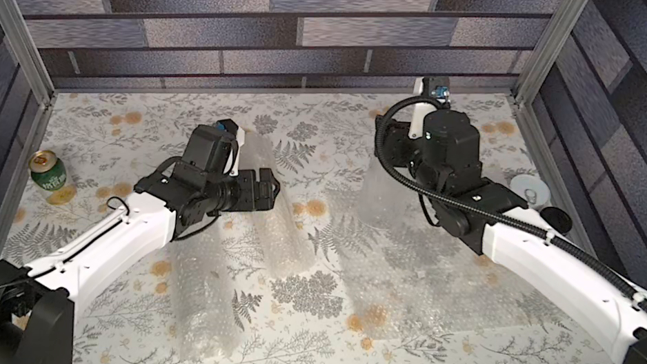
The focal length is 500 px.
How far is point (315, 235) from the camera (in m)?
0.988
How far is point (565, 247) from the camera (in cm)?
52.5
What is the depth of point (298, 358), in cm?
84.4
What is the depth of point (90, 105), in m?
1.215
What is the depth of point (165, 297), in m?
0.905
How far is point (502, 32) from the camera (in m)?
1.155
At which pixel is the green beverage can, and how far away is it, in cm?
(49, 172), 95.4 cm
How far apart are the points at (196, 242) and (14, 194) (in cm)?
48.7
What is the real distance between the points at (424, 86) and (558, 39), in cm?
60.5
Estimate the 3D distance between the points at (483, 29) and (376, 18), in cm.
25.3
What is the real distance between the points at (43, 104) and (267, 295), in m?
0.766
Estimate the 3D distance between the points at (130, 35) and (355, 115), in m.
0.558
